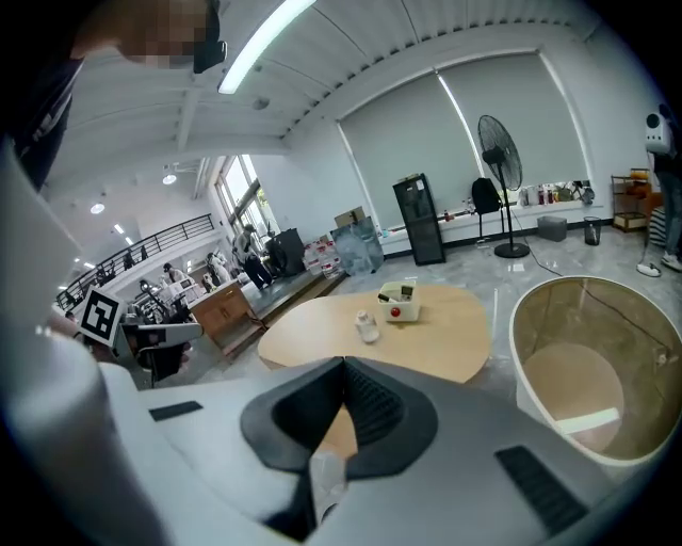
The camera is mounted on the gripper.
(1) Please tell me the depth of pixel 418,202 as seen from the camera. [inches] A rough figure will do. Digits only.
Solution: 65
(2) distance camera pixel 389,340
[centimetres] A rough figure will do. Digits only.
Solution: 48
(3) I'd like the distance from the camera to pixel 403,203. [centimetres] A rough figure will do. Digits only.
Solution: 175
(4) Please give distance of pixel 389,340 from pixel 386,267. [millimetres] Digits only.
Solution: 2076
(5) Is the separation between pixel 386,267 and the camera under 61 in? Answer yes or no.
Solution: no
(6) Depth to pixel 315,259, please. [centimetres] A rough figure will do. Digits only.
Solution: 282
